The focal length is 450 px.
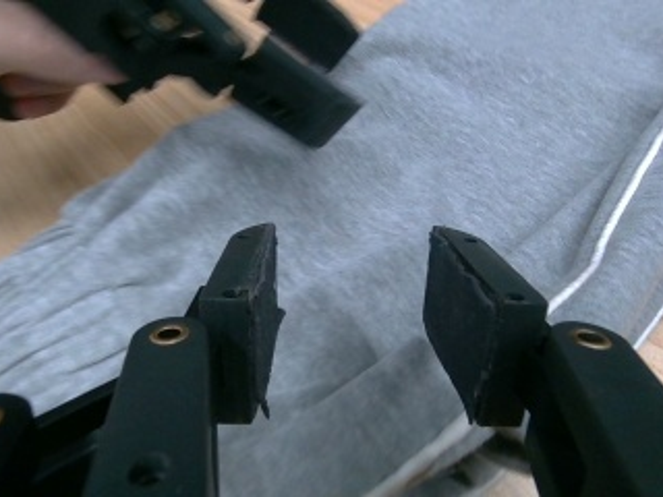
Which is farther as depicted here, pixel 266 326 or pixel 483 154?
pixel 483 154

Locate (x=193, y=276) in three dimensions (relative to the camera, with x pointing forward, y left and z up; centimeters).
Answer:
(17.9, 5.5, -1.1)

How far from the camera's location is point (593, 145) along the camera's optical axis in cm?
20.6

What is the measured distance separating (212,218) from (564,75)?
0.613ft

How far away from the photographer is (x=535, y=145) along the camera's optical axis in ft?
0.677

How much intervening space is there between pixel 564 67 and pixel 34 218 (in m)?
0.272

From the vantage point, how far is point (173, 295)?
17.5cm

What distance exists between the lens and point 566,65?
9.15 inches

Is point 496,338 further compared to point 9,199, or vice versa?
point 9,199

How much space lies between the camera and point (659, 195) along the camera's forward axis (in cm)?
17.5

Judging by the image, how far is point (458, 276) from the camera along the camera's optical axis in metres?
0.087

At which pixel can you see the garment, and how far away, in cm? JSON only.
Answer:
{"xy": [458, 125], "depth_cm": 21.1}

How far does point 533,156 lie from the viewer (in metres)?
0.203

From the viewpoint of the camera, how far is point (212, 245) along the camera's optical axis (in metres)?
0.187

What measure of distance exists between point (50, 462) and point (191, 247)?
131 mm

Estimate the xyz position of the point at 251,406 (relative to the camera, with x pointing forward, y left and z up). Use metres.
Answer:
(0.076, 0.014, -0.027)

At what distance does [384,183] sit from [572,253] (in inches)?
3.11

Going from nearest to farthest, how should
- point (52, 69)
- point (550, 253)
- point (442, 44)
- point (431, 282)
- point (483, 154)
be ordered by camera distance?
1. point (431, 282)
2. point (52, 69)
3. point (550, 253)
4. point (483, 154)
5. point (442, 44)
